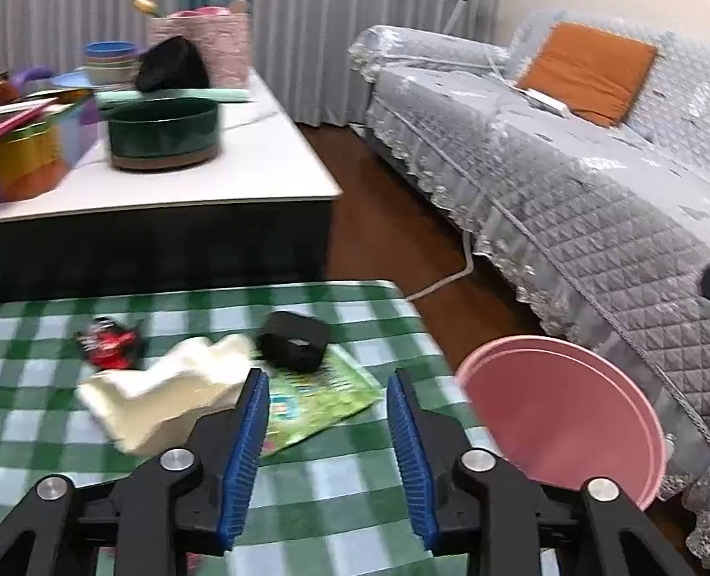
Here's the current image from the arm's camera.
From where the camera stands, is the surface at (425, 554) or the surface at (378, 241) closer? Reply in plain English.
For the surface at (425, 554) versus the surface at (378, 241), closer to the camera is the surface at (425, 554).
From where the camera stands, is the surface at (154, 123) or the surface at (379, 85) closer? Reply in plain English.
For the surface at (154, 123) versus the surface at (379, 85), closer to the camera is the surface at (154, 123).
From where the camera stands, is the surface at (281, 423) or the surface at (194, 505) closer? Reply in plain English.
For the surface at (281, 423) versus the surface at (194, 505), closer to the camera is the surface at (194, 505).
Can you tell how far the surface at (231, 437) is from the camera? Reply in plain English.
The distance between the lens and the surface at (231, 437) is 8.3 centimetres.
